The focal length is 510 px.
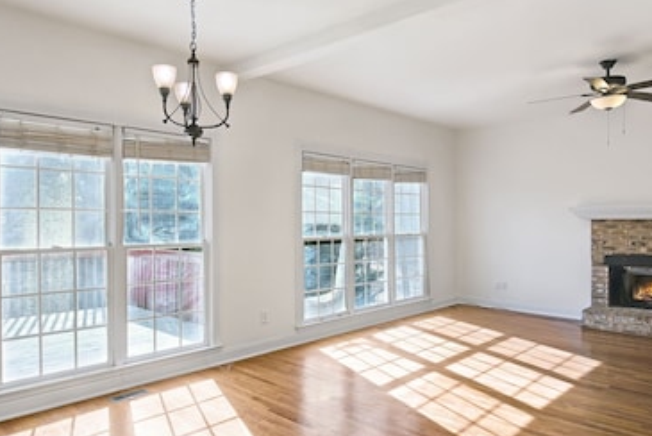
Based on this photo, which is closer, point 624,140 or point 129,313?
point 129,313

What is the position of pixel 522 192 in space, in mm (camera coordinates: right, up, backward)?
(2878, 383, -7527)

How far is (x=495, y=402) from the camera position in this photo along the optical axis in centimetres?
390

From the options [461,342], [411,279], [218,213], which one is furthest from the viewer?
[411,279]

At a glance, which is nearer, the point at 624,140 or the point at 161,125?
the point at 161,125

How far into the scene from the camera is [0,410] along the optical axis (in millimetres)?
3539

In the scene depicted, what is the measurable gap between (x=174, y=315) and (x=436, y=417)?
2.43 meters

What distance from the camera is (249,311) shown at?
5.16 meters

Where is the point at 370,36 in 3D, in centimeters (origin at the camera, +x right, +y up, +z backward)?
(33, 134, -376)

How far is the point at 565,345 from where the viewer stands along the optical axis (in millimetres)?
5594

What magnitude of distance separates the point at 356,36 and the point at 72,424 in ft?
11.2

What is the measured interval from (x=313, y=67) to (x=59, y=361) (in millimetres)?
3337

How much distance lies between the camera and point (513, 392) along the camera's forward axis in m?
4.13

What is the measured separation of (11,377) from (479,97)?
5.43 meters

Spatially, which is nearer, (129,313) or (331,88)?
(129,313)

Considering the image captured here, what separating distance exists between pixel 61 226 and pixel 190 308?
138 centimetres

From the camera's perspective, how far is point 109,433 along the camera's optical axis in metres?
3.33

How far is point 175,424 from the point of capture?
11.4ft

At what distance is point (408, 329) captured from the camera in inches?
248

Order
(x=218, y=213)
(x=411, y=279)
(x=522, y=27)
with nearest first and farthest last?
(x=522, y=27), (x=218, y=213), (x=411, y=279)

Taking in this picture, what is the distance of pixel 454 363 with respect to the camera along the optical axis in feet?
16.0

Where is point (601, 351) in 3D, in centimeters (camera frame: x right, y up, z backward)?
(289, -140, -541)

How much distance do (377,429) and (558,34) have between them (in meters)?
3.29
